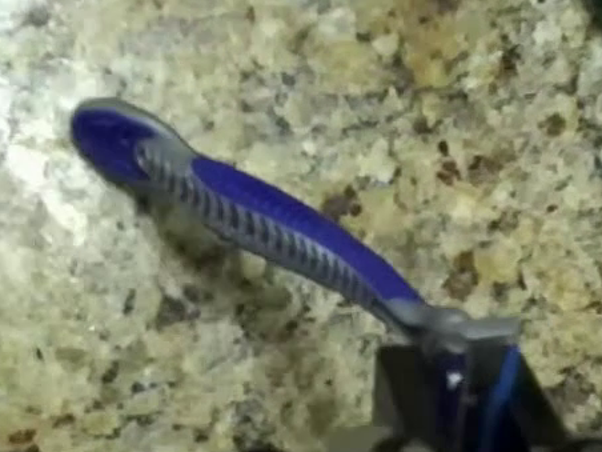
From the viewpoint of this photo, the spot at pixel column 249, row 263 is 0.25m away.
From the viewpoint of this photo, the spot at pixel column 285, row 419 is 0.25m away.
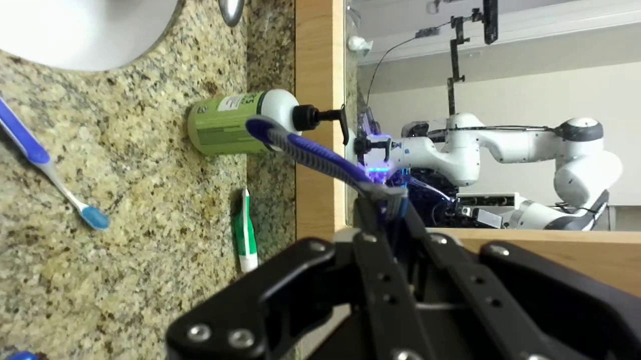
From the viewpoint of this photo, the shaving stick at column 320, row 157 is 0.17m away.
From the viewpoint of this photo, the spot at pixel column 48, row 241 is 0.29m away.
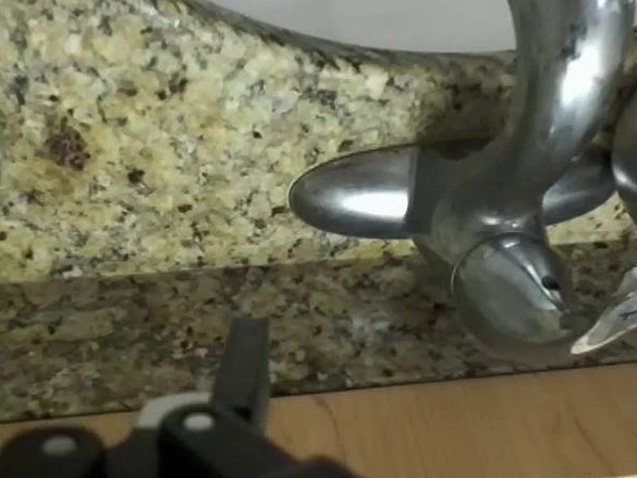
From the viewpoint of this photo, the tap at column 502, row 205 is 0.31m away.
From the viewpoint of this photo, the spot at pixel column 337, row 147 is 0.35m away.
